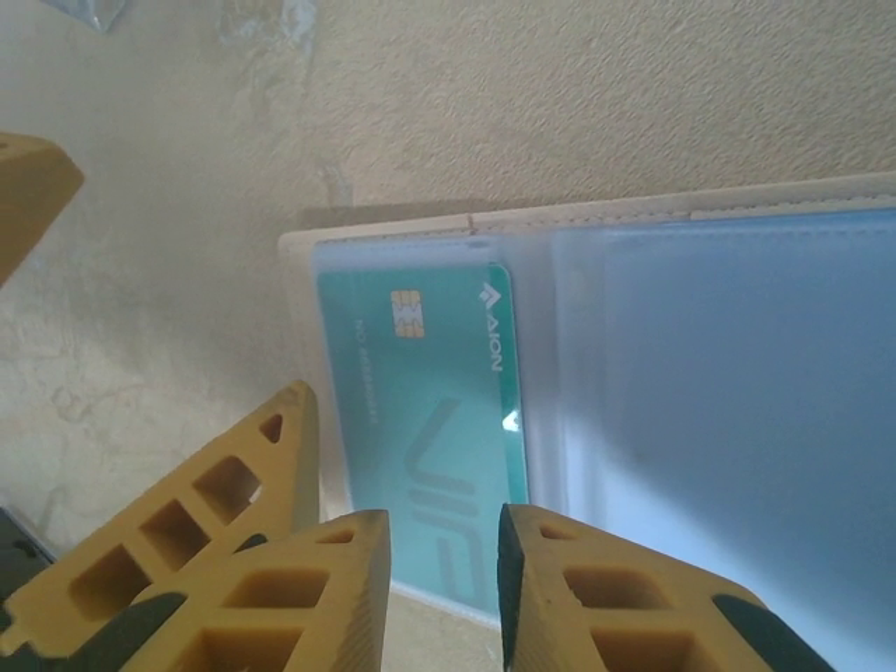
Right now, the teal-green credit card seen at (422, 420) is 0.04m from the gripper tips.
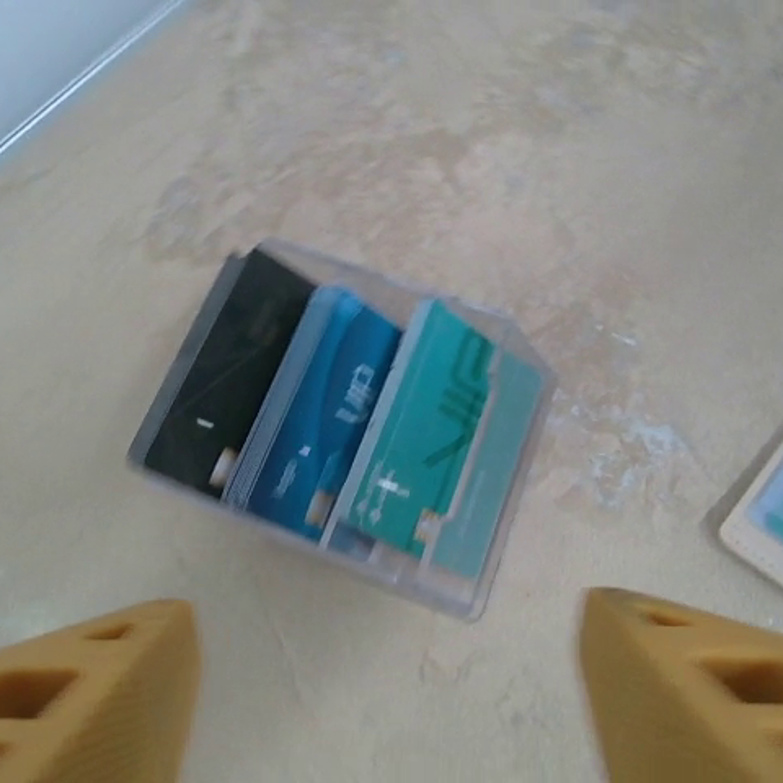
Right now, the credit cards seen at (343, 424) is 0.14m from the gripper tips.
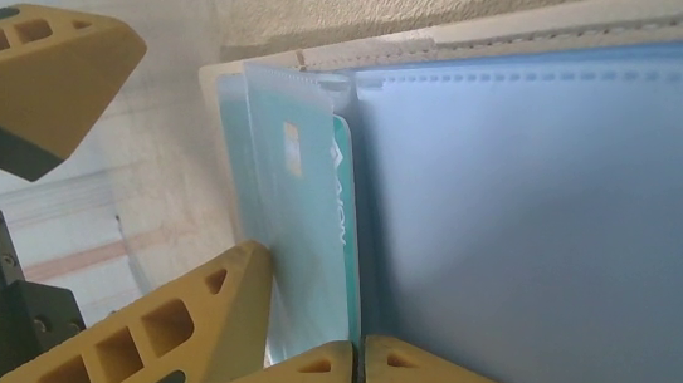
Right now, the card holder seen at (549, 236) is 0.05m from the gripper tips.
